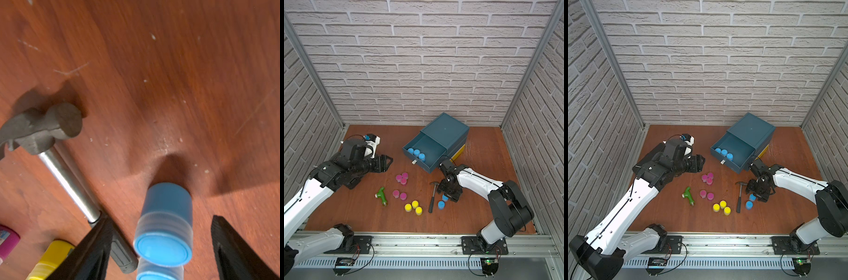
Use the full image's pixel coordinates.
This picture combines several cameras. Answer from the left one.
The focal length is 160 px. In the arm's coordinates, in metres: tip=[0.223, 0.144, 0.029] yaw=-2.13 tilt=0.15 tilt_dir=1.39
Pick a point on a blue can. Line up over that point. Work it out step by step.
Blue can: at (166, 218)
Where the gripper would land: (163, 226)
Offset right in the picture ≈ 0.002 m
Offset up in the picture ≈ 0.016 m
Picture right, in the arm's axes = (cos(yaw), sin(yaw)) = (cos(-2.13), sin(-2.13)) = (-0.531, -0.848)
Picture up, in the arm's axes = (-sin(yaw), cos(yaw)) = (0.848, -0.531)
Move = offset right × picture right + offset up × picture up = 0.002 × (-0.531, -0.848) + 0.016 × (0.848, -0.531) = (0.013, -0.010) m
Goal = tip + move = (0.223, 0.144) + (0.013, -0.010) = (0.236, 0.134) m
Distance to move = √(0.013² + (-0.010)²) = 0.016 m
Lined up before moving (within 0.02 m)? 0.016 < 0.02, so yes
